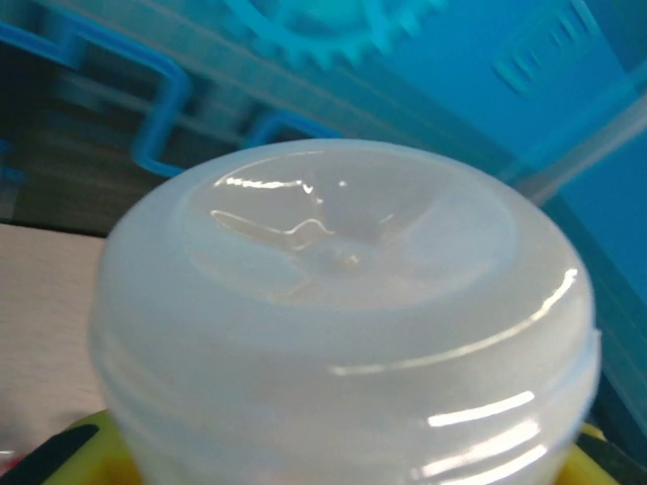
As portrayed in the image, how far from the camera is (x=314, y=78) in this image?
1.498 feet

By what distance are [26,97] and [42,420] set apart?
0.32m

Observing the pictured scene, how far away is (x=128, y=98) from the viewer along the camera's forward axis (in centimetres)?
41.0

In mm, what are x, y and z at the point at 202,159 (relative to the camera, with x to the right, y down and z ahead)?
(-155, -106, 504)

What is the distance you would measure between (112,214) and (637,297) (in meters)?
0.81

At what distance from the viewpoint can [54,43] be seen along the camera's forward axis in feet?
1.14

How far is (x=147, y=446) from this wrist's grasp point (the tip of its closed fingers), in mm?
45

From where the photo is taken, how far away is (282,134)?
51.2 cm

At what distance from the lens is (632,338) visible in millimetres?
629

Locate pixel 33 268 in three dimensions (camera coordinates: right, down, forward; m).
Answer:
(-0.355, 0.032, 0.478)

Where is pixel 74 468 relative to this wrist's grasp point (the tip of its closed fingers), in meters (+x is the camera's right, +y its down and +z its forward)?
(-0.035, -0.004, -0.040)

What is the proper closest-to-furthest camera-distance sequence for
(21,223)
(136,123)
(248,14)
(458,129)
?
(248,14) < (136,123) < (21,223) < (458,129)

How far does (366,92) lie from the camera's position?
0.49m

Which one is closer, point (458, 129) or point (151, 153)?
point (151, 153)

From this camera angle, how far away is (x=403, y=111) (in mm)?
540

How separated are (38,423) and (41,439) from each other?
0.050 ft

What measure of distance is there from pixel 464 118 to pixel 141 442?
61.3cm

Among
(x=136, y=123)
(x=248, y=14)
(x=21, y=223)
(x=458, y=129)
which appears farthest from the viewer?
(x=458, y=129)

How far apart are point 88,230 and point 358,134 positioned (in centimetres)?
39.9

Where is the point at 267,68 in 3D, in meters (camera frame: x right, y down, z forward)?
(-0.061, -0.190, 0.429)

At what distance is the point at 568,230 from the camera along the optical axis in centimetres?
72.4

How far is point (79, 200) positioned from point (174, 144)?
14.8 centimetres

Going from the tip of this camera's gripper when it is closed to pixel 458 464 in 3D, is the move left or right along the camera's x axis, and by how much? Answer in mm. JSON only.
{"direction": "right", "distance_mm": 18}

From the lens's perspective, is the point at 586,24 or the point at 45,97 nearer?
the point at 45,97

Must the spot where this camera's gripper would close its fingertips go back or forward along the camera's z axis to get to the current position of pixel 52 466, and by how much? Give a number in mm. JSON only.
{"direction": "back", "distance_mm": 39}

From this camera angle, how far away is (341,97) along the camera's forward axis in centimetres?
48.9

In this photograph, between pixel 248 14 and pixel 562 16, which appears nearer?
pixel 248 14
